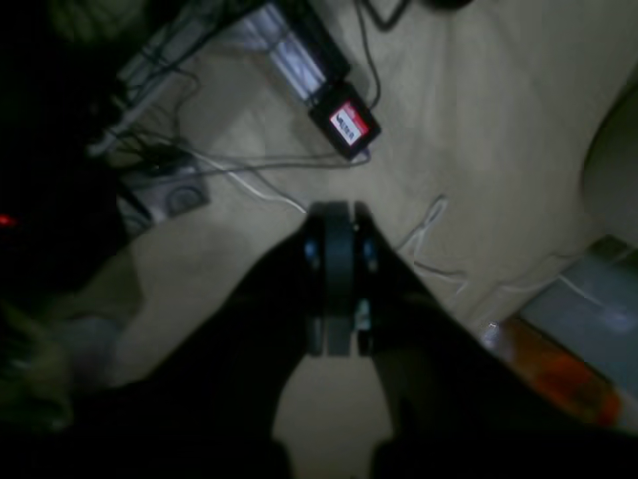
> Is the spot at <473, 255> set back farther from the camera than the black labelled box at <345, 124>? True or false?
true
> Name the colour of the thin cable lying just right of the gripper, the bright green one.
It's white or pale, not green.
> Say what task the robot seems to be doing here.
Unclear; perhaps reaching toward cables or a small device.
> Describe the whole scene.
A dark gripper points over a dim, beige-grey surface with thin dark and pale cables strewn across it. Near the top is a small black object with a red and white label, and dark, cluttered equipment fills the left side. At the lower right there is a blurry orange-red object beside a greyish one.
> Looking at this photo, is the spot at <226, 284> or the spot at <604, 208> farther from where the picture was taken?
The spot at <604, 208> lies farther out.
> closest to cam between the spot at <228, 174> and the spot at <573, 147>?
The closer one is the spot at <228, 174>.
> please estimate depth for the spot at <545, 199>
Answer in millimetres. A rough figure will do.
The spot at <545, 199> sits about 1086 mm away.
